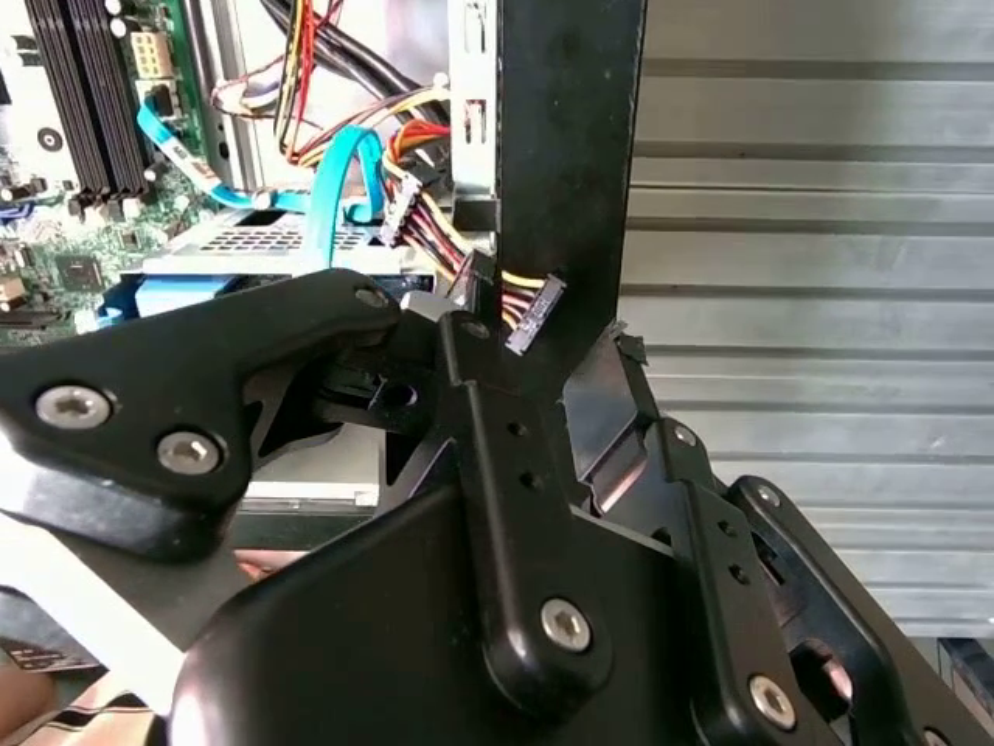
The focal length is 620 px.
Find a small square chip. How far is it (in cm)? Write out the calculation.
Position in the image: (78, 271)
Edge pixels: (59, 273), (100, 273)
Size in pixels = 100 - 59 = 41 px
True size ~ 2.4 cm
Distance = focal length * true size / size in pixels = 620 * 2.4 / 41 = 36.3 cm
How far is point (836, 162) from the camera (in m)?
0.34
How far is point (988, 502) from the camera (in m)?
0.44
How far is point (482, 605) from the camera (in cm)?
6.8
